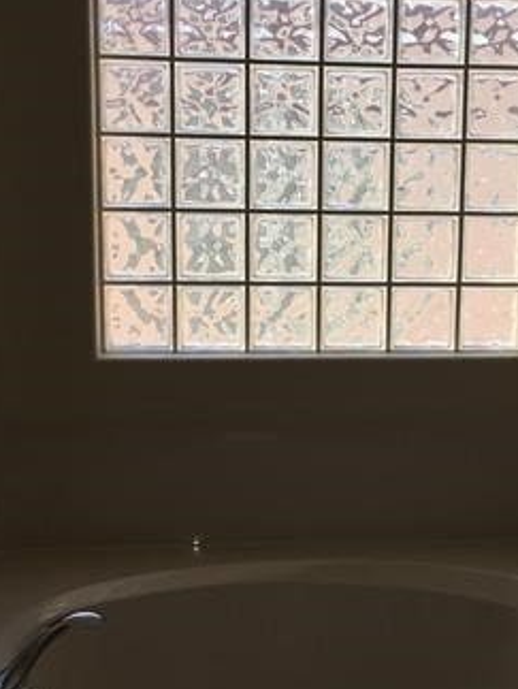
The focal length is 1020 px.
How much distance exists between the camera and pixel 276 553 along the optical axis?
2.34 m

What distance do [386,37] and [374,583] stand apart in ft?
4.05

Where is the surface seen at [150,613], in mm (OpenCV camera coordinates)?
(-231, 576, 2198)

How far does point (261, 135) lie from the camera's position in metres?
2.33

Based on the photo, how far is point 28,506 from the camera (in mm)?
2383

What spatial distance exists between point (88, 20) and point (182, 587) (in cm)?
125

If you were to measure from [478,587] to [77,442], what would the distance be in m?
0.96

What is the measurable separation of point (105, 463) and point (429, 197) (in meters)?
0.98

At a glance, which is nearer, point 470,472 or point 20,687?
point 20,687

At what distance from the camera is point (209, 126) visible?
2.33 meters

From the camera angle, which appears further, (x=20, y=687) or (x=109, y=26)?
(x=109, y=26)

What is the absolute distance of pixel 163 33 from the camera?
2.31 metres

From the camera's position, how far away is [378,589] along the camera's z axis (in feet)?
7.36

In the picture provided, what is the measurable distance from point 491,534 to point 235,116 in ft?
3.80

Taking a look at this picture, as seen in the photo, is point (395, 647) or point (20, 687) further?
point (395, 647)

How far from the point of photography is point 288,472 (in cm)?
239

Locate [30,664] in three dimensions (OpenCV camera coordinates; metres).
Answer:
(-0.37, 0.52, 1.67)

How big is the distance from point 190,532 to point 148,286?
58 centimetres

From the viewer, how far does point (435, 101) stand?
2.34 meters

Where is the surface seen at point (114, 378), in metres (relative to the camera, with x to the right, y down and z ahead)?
(-0.33, 0.08, 2.35)

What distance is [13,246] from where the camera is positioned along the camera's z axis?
2.30 meters
